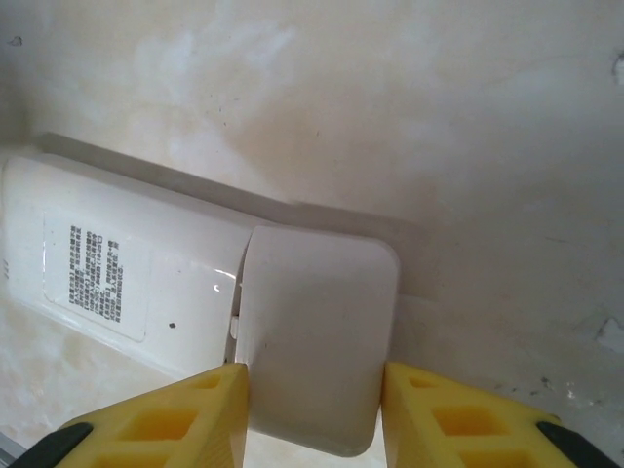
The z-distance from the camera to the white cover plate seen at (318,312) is 9 centimetres.
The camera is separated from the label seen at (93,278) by 11 centimetres.
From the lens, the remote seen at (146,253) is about 10 centimetres away.
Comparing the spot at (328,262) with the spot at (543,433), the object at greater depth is the spot at (328,262).
